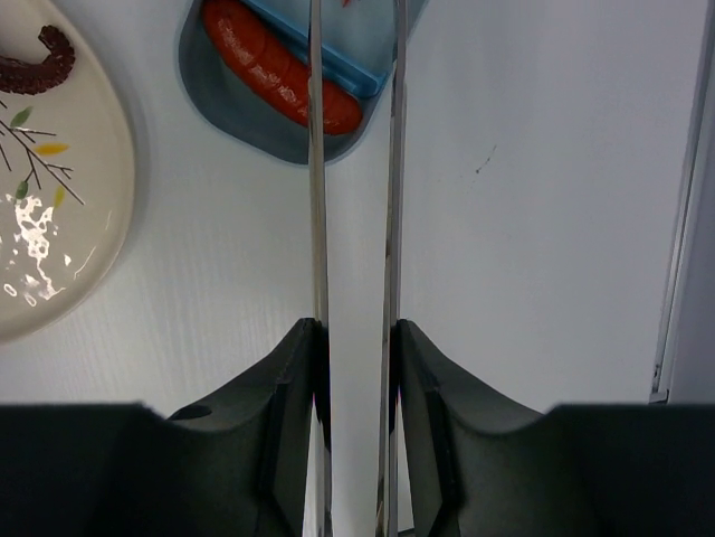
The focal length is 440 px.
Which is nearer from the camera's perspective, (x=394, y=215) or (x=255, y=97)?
(x=255, y=97)

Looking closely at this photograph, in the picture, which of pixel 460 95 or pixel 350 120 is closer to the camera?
pixel 350 120

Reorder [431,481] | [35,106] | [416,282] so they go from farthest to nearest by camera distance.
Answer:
[416,282], [35,106], [431,481]

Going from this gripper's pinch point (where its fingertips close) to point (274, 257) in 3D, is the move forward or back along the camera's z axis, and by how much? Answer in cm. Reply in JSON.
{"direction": "forward", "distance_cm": 13.0}

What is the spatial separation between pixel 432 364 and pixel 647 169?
1.058 feet

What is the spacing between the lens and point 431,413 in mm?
73

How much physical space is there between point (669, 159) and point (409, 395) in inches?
14.07

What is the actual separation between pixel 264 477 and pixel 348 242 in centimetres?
24.0

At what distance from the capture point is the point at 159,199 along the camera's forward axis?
253 millimetres

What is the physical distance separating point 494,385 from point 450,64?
0.239 m

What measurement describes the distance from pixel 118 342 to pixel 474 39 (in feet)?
0.958

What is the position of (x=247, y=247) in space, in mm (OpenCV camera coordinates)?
(-72, -16, 273)

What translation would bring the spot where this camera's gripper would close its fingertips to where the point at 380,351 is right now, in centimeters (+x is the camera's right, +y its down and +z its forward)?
(1.5, 3.7, 16.7)

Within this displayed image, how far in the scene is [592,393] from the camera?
38.0cm

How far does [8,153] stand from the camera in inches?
8.81

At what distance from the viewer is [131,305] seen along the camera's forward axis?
0.265 m

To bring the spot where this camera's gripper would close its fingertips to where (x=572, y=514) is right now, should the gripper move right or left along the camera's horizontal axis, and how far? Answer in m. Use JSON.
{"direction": "right", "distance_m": 0.016}

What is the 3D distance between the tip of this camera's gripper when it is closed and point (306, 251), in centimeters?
14.2

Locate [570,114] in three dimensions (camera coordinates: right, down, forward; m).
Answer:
(0.146, -0.111, 0.304)

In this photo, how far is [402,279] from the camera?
1.002 ft

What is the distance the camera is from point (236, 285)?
27.8cm

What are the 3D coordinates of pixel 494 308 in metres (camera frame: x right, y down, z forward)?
(0.100, 0.026, 0.331)

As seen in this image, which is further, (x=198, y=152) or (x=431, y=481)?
(x=198, y=152)

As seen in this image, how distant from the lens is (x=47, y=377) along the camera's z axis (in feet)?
0.866

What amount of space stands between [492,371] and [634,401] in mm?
159

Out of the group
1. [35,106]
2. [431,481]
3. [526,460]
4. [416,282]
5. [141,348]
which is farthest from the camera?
[416,282]

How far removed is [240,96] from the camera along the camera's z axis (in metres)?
0.246
